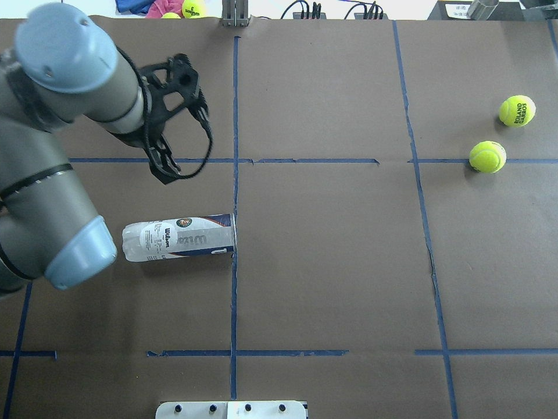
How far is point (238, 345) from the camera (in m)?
0.761
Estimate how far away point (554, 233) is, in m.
0.844
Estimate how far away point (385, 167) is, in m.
0.896
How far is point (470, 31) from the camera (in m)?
1.029
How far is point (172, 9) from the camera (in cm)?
114.7
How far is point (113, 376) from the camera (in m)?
0.738
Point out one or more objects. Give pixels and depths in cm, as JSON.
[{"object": "aluminium frame post", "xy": [234, 13], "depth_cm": 99.0}, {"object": "spare tennis ball", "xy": [190, 9], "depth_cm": 112.2}, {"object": "pink cloth", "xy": [159, 7], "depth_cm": 115.8}, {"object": "blue cloth", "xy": [140, 7], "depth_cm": 116.8}]
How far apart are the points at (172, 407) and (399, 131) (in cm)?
74.1
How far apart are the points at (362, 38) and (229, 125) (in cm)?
42.1
